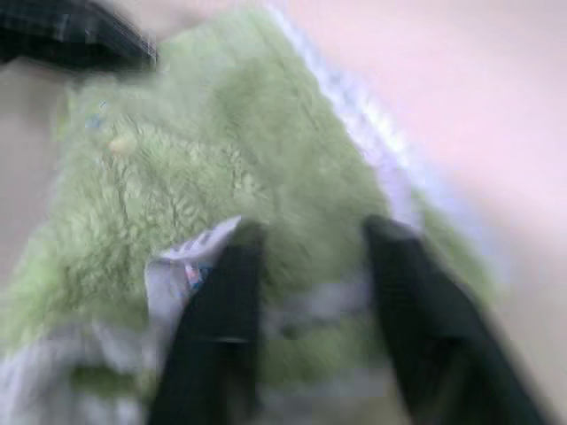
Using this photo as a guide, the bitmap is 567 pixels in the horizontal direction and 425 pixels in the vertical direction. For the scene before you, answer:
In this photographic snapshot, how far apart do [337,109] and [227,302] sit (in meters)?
0.089

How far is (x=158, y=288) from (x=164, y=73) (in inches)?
4.11

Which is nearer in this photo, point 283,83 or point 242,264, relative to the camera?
point 242,264

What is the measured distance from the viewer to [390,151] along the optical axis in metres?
0.121

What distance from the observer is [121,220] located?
0.104m

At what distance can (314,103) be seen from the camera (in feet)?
0.438

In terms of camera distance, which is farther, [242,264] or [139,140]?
[139,140]

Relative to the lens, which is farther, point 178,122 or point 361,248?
point 178,122

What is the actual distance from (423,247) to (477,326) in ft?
0.067

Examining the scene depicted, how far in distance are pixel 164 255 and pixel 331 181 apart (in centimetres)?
5.7

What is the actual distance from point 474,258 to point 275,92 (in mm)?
94

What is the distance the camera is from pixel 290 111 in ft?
0.438

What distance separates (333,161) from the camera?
0.119m

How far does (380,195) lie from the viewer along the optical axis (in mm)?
110

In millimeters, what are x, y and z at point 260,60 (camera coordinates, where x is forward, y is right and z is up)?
(152, -8, 66)

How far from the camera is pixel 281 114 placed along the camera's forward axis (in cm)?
13.3

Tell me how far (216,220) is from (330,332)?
0.047 metres

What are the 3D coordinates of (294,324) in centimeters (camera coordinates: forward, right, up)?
(9.0, 0.4, -2.9)

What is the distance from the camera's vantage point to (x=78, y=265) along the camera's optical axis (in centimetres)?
9.4

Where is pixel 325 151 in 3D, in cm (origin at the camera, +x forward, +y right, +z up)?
(12.1, 1.6, 2.1)

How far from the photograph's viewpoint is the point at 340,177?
0.378ft
